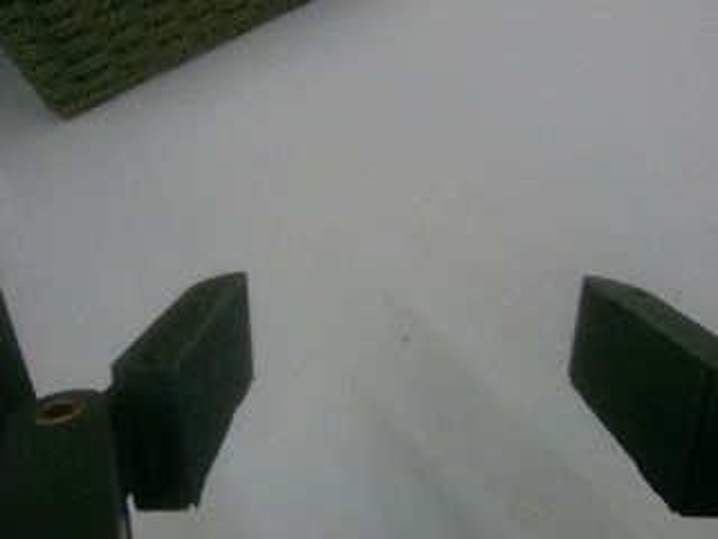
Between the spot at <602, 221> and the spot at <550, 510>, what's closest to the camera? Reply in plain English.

Looks like the spot at <550, 510>.

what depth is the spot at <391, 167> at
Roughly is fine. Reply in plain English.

Roughly 260 millimetres.

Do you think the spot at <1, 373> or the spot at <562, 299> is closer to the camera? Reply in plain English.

The spot at <562, 299> is closer to the camera.

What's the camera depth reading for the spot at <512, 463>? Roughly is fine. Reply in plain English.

Somewhere near 168 millimetres.

